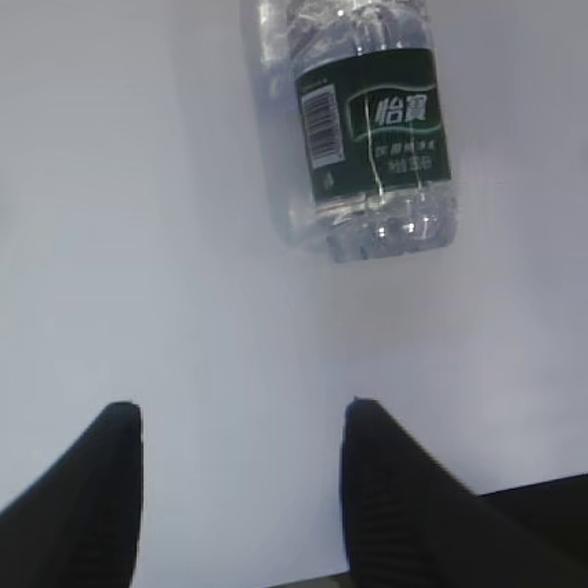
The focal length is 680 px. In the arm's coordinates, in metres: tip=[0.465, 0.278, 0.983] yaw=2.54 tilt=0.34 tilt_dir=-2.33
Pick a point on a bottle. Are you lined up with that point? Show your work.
Bottle: pixel (360, 42)
Where the gripper would land: (213, 322)
Gap right in the picture ≈ 0.057 m
Gap up in the picture ≈ 0.119 m
Picture right, in the arm's axes = (cos(yaw), sin(yaw)) = (cos(2.54), sin(2.54)) = (-0.824, 0.566)
Picture up, in the arm's axes = (-sin(yaw), cos(yaw)) = (-0.566, -0.824)
Move = gap right × picture right + gap up × picture up = 0.057 × (-0.824, 0.566) + 0.119 × (-0.566, -0.824) = (-0.114, -0.066) m
New position = tip + move = (0.465, 0.278) + (-0.114, -0.066) = (0.351, 0.212) m
Distance to move = √((-0.114)² + (-0.066)²) = 0.132 m
Lined up (within 0.02 m)? 0.132 ≥ 0.02, so no
